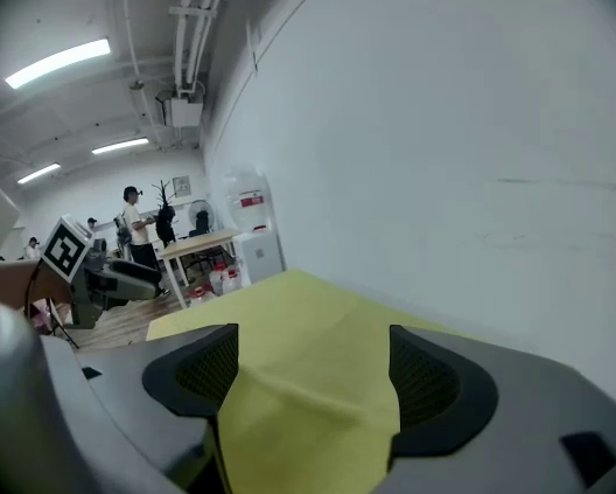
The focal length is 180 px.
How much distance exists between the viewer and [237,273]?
1.510 metres

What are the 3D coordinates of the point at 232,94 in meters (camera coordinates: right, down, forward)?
(-0.780, -1.530, 1.353)

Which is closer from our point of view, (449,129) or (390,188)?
(449,129)

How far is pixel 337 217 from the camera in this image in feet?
2.434

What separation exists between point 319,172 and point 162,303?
2.912 metres

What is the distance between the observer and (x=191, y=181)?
3.873 metres

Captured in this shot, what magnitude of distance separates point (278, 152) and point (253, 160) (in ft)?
1.420

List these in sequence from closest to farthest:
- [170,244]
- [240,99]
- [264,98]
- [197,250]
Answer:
[264,98], [240,99], [197,250], [170,244]

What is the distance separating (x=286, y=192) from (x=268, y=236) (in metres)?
0.372

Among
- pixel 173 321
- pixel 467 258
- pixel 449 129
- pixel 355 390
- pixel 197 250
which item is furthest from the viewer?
pixel 197 250

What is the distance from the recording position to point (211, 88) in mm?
1941

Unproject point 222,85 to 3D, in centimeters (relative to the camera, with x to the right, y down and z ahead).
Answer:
(-108.2, -196.1, 156.9)

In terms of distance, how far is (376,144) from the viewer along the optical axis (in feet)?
1.631

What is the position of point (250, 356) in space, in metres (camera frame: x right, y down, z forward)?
(-0.121, 0.228, 0.329)

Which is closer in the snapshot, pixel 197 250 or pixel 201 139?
pixel 197 250

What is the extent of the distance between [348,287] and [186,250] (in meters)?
1.680

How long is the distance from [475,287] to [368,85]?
70.2cm

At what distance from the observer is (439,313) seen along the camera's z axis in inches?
18.51

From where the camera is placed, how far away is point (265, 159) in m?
1.139

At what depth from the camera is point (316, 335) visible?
1.214 ft

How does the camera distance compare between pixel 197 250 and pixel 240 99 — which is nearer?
pixel 240 99

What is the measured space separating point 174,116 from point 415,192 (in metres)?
3.390

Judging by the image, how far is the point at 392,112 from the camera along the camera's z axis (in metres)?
0.414
